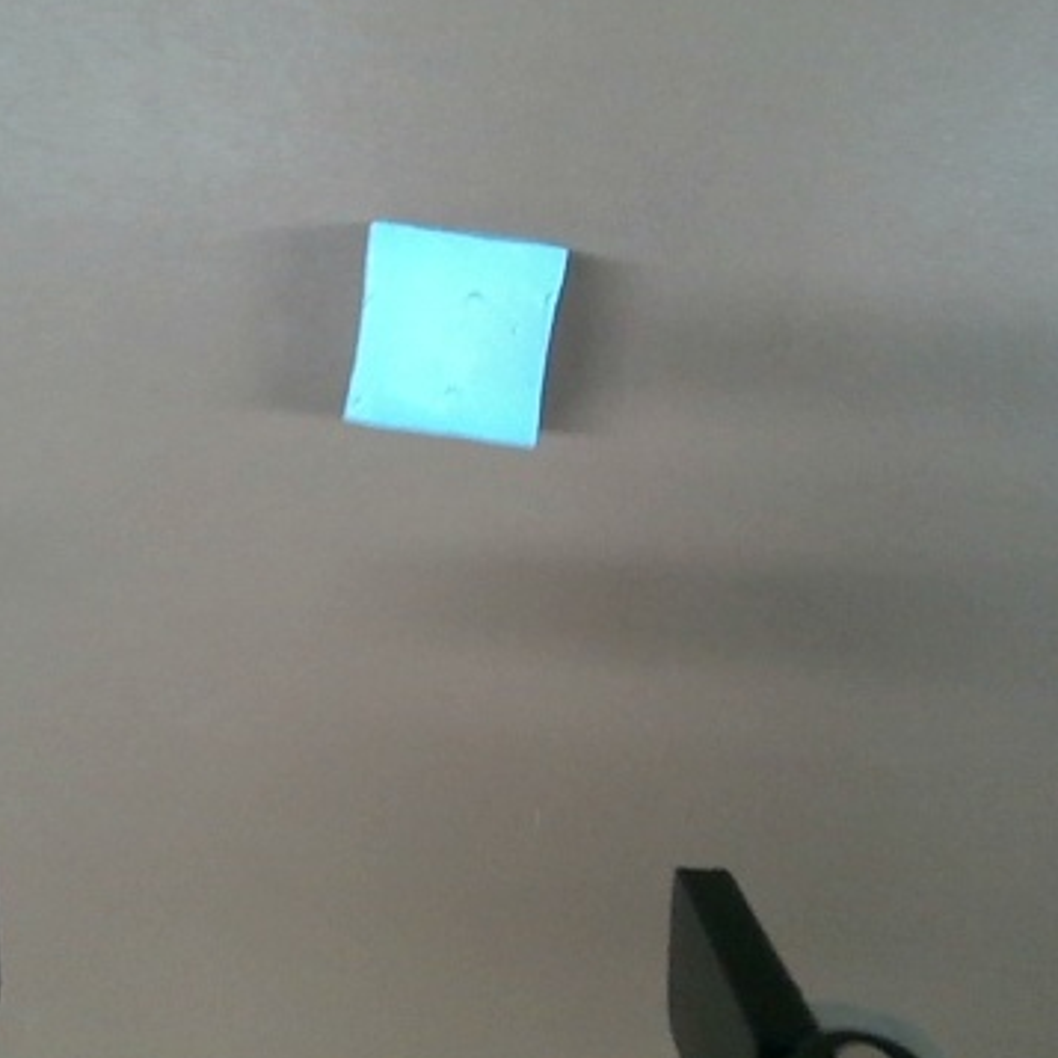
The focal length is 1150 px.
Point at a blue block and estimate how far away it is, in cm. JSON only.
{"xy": [460, 306], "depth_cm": 35.1}
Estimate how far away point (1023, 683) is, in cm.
42.9
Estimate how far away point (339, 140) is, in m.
0.393
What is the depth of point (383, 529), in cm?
42.5
